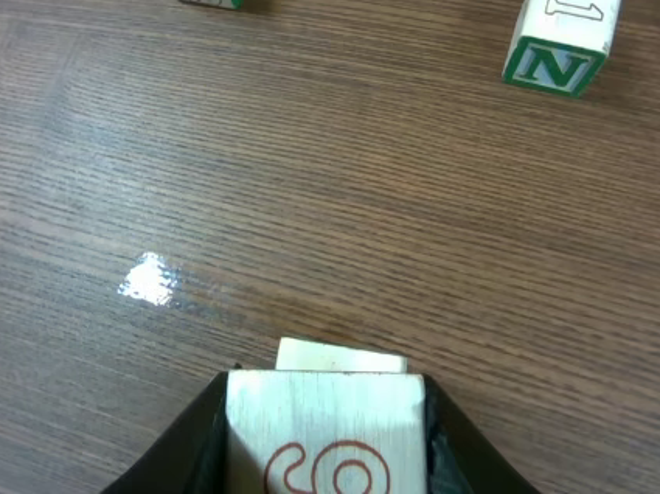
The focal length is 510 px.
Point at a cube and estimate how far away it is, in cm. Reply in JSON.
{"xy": [567, 19], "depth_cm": 17.4}
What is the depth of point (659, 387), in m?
0.165
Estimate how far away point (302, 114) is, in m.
0.208
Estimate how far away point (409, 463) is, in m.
0.075
